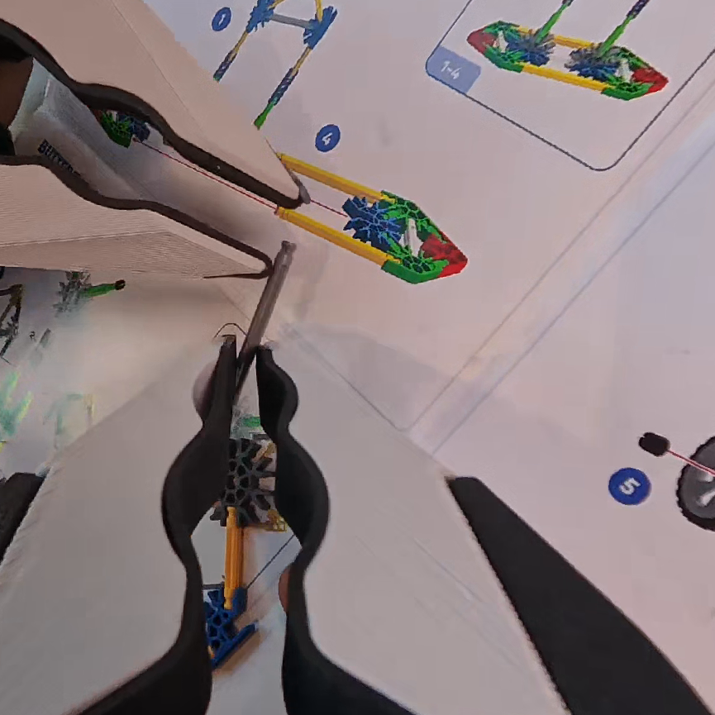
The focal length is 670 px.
### Between the big printed sheet near <655, 269> and the short grey rod near <268, 299>, which is at greater depth?
The short grey rod

### Camera distance of the spot at <67, 121>?
22.4 cm

### The big printed sheet near <655, 269> is how far from the short grey rod near <268, 299>?
8.4 cm

### How far does the camera sit from the spot at <489, 42>?
16.5 cm

